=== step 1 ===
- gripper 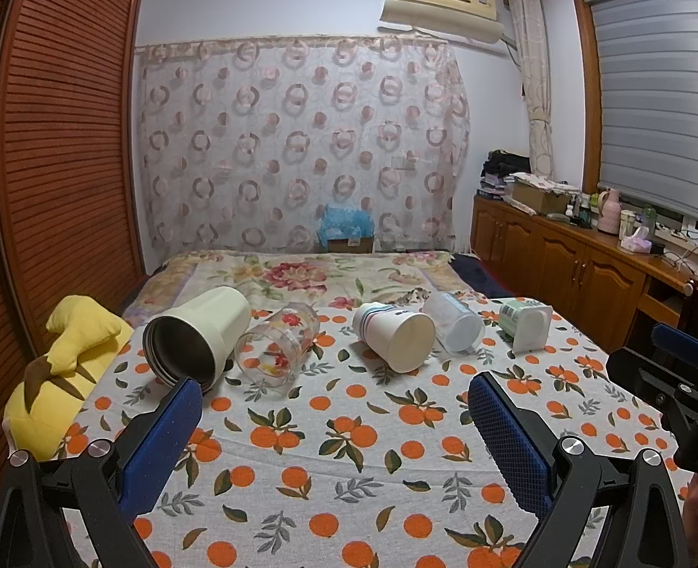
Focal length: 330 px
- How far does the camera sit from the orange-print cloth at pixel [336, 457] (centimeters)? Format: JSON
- {"value_cm": 25.2}
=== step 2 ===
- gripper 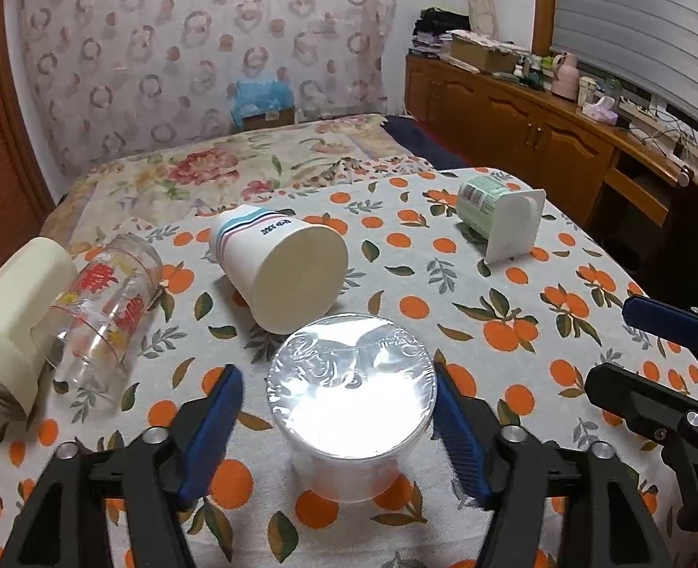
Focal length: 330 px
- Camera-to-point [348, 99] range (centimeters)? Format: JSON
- {"value_cm": 189.7}
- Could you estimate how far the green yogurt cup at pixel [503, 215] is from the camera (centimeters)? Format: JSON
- {"value_cm": 23.7}
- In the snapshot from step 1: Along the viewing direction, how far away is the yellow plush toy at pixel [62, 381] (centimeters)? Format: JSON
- {"value_cm": 38.3}
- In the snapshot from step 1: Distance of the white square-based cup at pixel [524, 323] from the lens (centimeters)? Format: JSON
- {"value_cm": 39.1}
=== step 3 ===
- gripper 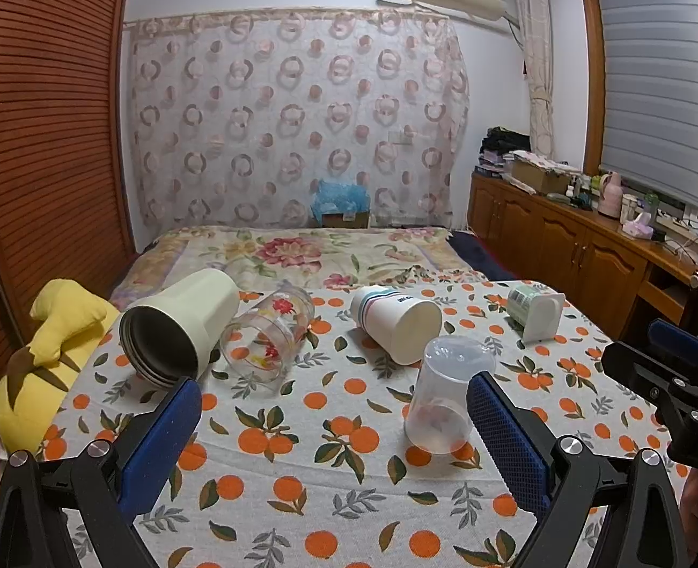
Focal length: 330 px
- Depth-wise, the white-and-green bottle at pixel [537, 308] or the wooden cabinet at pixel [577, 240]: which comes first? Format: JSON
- {"value": "white-and-green bottle"}
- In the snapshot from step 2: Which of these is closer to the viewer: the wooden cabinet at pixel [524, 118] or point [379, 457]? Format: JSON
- {"value": "point [379, 457]"}
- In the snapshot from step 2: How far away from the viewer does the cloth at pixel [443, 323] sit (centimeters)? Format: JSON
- {"value_cm": 21.8}
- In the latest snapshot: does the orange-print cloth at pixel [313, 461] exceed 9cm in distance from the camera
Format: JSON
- {"value": true}
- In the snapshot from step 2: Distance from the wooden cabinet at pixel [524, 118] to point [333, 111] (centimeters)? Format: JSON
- {"value_cm": 121.0}
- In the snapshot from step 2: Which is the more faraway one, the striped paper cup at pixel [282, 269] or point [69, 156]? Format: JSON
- {"value": "point [69, 156]"}
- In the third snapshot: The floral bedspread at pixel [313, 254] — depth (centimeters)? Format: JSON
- {"value_cm": 130.3}
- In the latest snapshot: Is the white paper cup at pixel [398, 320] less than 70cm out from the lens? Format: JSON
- {"value": true}
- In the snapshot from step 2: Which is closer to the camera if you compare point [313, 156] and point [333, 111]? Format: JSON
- {"value": "point [313, 156]"}
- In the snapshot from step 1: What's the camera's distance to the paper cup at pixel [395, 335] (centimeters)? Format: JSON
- {"value_cm": 33.9}
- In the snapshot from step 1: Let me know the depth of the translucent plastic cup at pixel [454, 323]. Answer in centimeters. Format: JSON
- {"value_cm": 38.5}
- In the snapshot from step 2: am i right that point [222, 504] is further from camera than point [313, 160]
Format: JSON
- {"value": false}
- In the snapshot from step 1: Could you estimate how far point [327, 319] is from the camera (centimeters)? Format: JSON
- {"value_cm": 48.1}
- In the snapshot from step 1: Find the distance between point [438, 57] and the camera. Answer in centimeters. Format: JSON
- {"value_cm": 189.2}
